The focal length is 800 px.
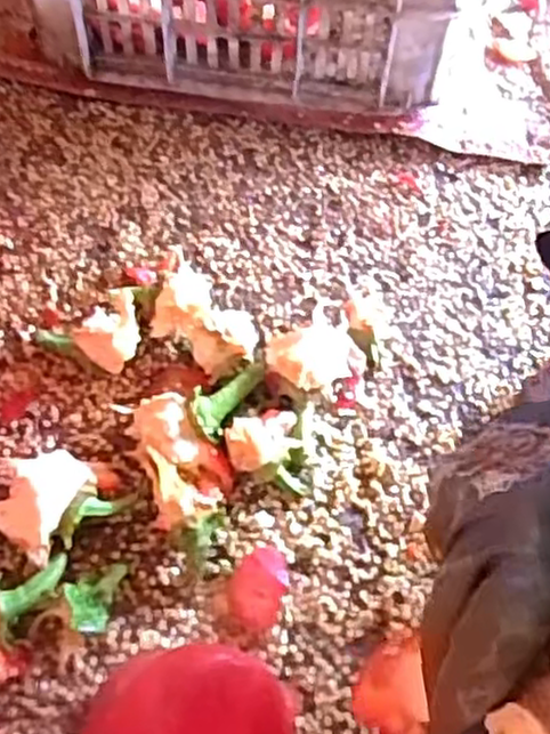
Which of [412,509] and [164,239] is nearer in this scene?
[412,509]

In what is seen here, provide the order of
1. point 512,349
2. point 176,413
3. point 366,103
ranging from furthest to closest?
point 366,103, point 512,349, point 176,413

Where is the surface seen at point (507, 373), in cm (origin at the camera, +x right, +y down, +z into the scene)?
(14.9, 0.2, 52.7)

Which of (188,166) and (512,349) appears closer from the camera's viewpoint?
(512,349)

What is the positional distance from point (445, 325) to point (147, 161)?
0.824 feet

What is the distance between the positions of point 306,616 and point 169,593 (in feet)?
0.240

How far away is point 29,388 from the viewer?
1.654ft

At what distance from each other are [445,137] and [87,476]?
0.361 metres

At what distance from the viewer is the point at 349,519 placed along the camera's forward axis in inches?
18.92

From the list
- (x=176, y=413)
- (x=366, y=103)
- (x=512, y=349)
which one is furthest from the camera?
(x=366, y=103)

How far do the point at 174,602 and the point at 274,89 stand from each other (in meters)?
0.362

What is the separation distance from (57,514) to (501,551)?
25.4 centimetres

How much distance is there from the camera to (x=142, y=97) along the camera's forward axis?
606 millimetres

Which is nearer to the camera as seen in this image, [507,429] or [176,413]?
[507,429]

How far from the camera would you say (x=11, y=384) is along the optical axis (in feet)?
1.658

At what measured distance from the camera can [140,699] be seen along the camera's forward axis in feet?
1.149

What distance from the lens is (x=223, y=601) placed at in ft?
1.489

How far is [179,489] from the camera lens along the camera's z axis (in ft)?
1.487

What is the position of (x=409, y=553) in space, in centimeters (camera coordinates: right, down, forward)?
(7.4, 9.8, 47.3)

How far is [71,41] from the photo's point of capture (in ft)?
1.885

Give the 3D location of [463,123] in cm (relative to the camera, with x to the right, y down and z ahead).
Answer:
(15.0, -19.2, 61.0)

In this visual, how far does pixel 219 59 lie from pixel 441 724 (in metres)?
0.477

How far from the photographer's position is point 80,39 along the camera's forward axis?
570 mm
